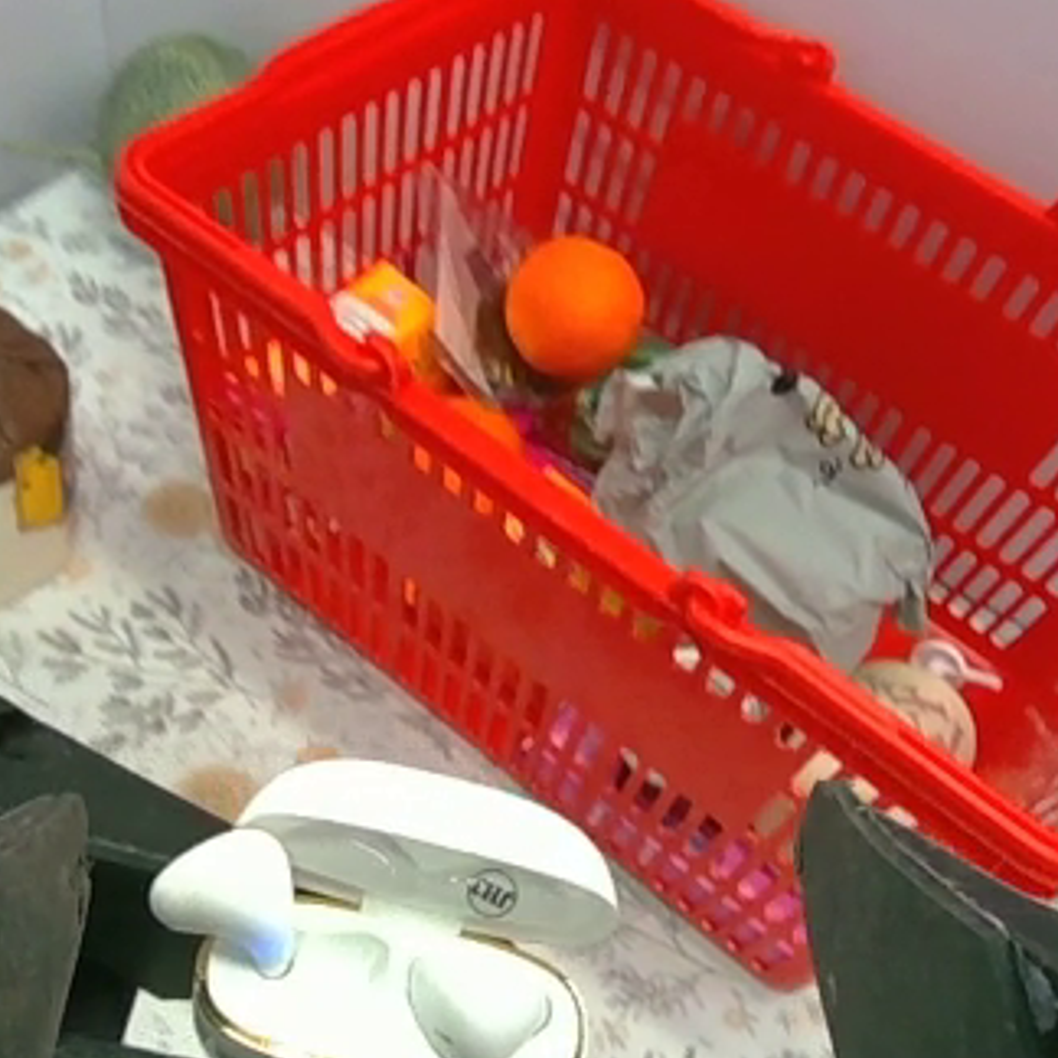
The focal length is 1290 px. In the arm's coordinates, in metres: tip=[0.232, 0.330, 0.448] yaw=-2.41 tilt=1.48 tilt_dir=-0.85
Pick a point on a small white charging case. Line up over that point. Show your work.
Small white charging case: pixel (413, 863)
Where the gripper would land: (416, 931)
Gap right in the picture ≈ -0.001 m
Gap up in the picture ≈ 0.005 m
Picture right, in the arm's axes = (cos(yaw), sin(yaw)) = (cos(-2.41), sin(-2.41)) = (-0.744, -0.668)
Picture up, in the arm's axes = (-sin(yaw), cos(yaw)) = (0.668, -0.744)
Move = gap right × picture right + gap up × picture up = -0.001 × (-0.744, -0.668) + 0.005 × (0.668, -0.744) = (0.004, -0.003) m
New position = tip + move = (0.232, 0.330) + (0.004, -0.003) = (0.236, 0.327) m
Length of the move = √(0.004² + (-0.003)²) = 0.005 m
Lined up before the move (within 0.02 m)? 0.005 < 0.02, so yes
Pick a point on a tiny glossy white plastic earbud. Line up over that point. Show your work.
Tiny glossy white plastic earbud: pixel (478, 1000)
Where the gripper would land: (416, 931)
Gap right in the picture ≈ 0.008 m
Gap up in the picture ≈ -0.012 m
Picture right, in the arm's axes = (cos(yaw), sin(yaw)) = (cos(-2.41), sin(-2.41)) = (-0.744, -0.668)
Picture up, in the arm's axes = (-sin(yaw), cos(yaw)) = (0.668, -0.744)
Move = gap right × picture right + gap up × picture up = 0.008 × (-0.744, -0.668) + (-0.012) × (0.668, -0.744) = (-0.014, 0.004) m
New position = tip + move = (0.232, 0.330) + (-0.014, 0.004) = (0.218, 0.334) m
Length of the move = √((-0.014)² + 0.004²) = 0.015 m
Lined up before the move (within 0.02 m)? 0.015 < 0.02, so yes
